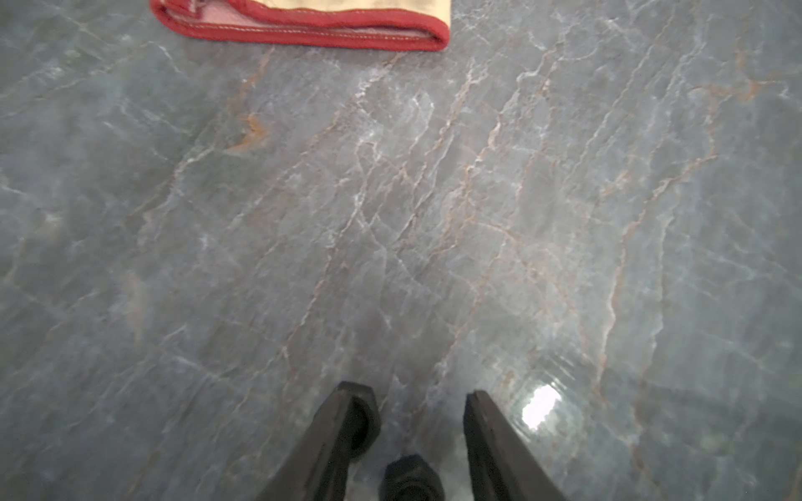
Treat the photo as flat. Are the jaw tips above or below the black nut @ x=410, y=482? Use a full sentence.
The jaw tips appear above the black nut @ x=410, y=482 in the photo.
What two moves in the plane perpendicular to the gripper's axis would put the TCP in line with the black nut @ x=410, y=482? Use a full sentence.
You point straight at the black nut @ x=410, y=482 after moving 0.002 meters right and 0.019 meters down.
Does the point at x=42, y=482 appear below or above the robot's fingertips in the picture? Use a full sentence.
In the picture, the point at x=42, y=482 is below the robot's fingertips.
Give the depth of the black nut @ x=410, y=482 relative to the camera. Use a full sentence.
From the lens, the black nut @ x=410, y=482 is about 0.093 meters away.
